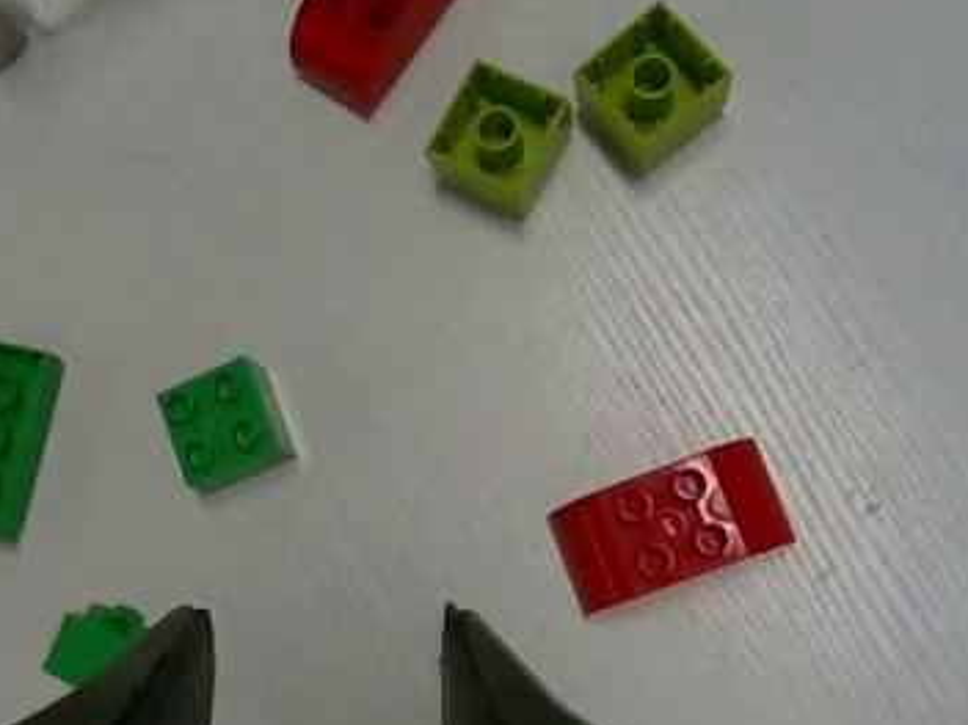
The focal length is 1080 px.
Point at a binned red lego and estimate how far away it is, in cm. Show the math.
Position in the image: (696, 514)
Edge pixels: (567, 563), (774, 487)
Size in pixels = sqrt((774 - 567)^2 + (563 - 487)^2) = 221 px
True size: about 6.0 cm
Distance = focal length * true size / size in pixels = 1080 * 6.0 / 221 = 29.3 cm
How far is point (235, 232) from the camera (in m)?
0.354
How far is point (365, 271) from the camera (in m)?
0.342
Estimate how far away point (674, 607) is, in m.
0.311
